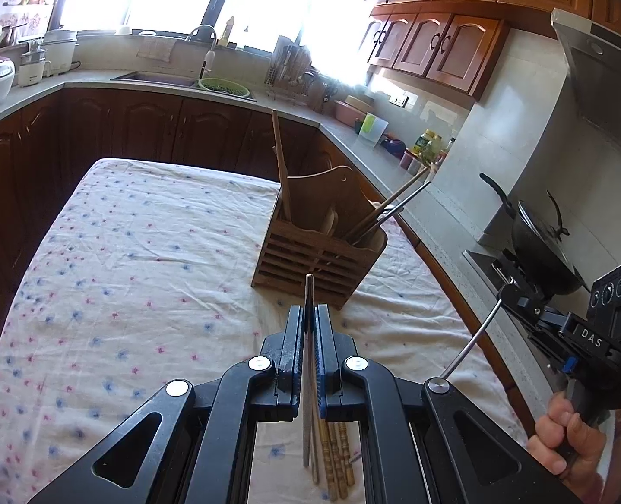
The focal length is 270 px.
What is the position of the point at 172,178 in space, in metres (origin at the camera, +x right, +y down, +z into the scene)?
(-0.285, -0.152, 0.487)

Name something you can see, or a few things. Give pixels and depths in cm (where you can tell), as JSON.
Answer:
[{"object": "wooden holder", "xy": [318, 255], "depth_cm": 33.6}, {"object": "thin metal chopstick", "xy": [307, 376]}]

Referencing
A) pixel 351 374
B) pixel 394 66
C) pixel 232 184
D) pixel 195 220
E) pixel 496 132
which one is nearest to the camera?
pixel 351 374

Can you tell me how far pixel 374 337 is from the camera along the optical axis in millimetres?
381

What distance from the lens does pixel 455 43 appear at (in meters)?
0.785

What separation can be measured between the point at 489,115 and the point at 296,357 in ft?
3.607

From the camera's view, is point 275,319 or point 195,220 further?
point 195,220

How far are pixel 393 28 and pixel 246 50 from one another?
963 mm

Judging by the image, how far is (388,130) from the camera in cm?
160.5

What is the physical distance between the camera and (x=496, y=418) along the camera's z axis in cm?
31.7

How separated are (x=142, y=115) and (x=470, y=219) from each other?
1505 millimetres

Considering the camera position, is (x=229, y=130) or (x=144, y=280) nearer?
(x=144, y=280)

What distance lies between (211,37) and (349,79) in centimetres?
105.4

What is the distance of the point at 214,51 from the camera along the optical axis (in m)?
1.250

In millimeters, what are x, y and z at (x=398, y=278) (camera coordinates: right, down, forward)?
(182, 54, 530)

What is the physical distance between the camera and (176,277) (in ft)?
1.054

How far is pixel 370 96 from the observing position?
71.21 inches

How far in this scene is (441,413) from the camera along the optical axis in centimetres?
5.8
